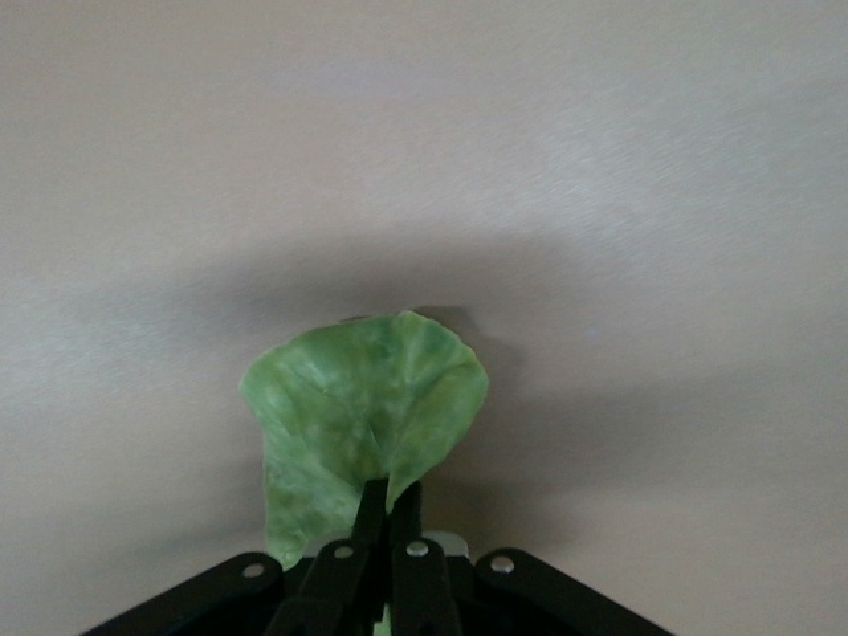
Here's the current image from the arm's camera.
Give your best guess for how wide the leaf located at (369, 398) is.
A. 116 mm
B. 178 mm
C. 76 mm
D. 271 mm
C

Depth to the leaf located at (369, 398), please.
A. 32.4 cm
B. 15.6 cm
B

